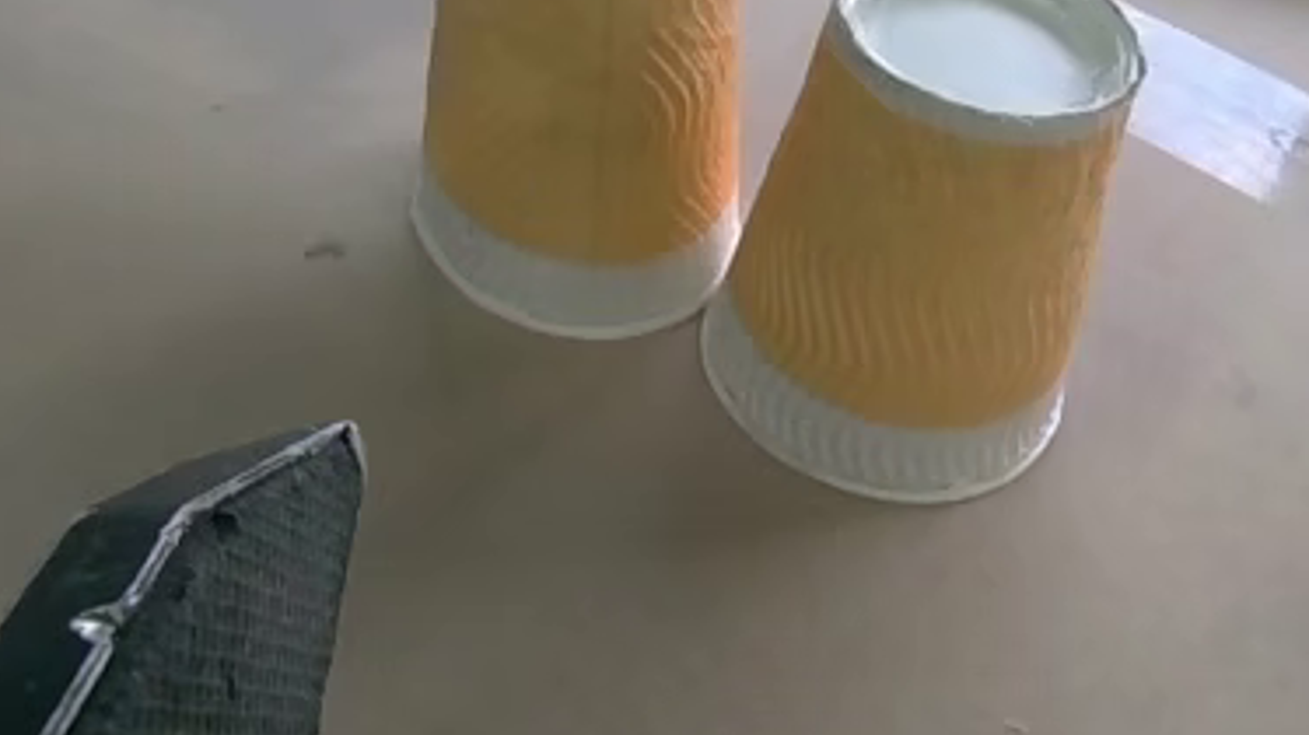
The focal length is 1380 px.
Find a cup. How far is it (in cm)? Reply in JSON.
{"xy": [897, 309], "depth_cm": 25.4}
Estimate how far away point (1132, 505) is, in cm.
26.7
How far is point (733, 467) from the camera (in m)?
0.262
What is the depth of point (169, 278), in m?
0.277
